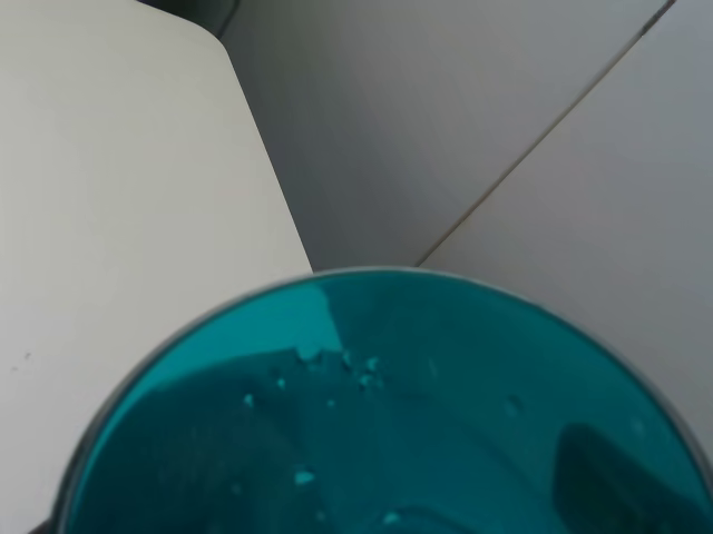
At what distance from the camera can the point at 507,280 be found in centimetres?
43.4

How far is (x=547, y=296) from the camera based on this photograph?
1.357 feet

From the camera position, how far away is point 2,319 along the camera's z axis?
270 millimetres
